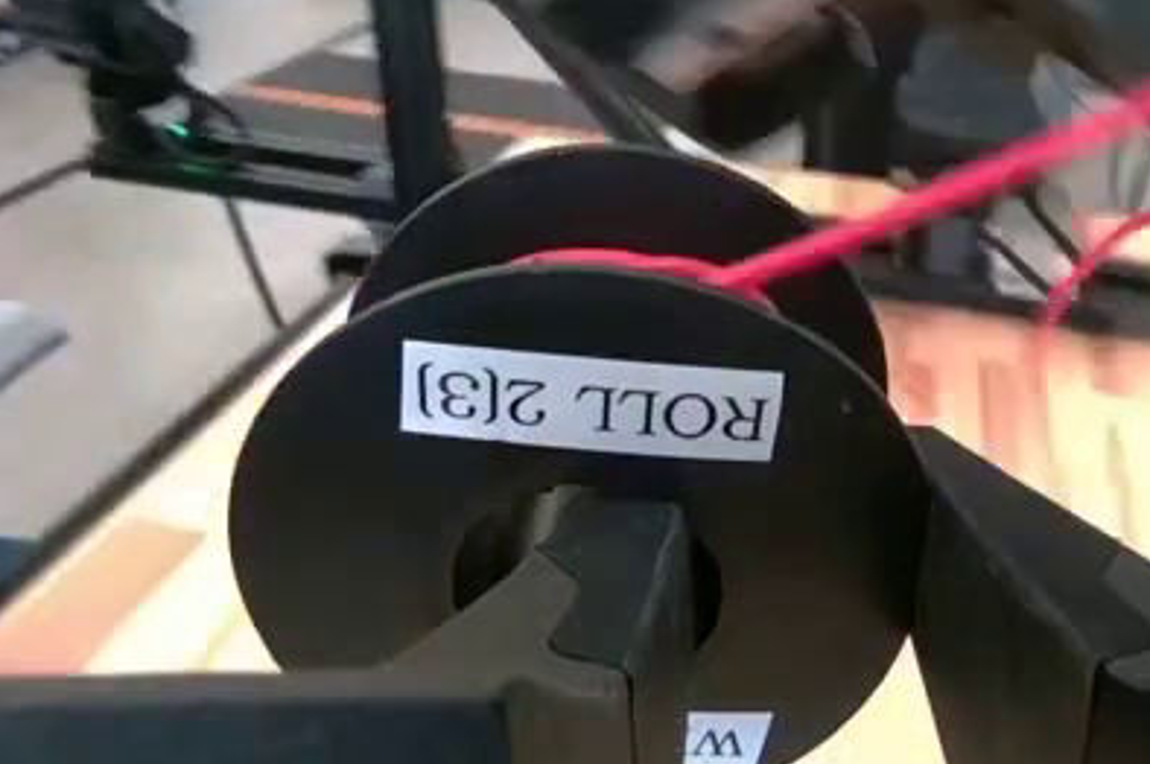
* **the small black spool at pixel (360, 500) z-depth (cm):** 9.0
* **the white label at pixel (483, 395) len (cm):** 3.4
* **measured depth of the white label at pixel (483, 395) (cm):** 8.6
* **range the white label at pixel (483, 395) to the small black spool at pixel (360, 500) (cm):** 1.7
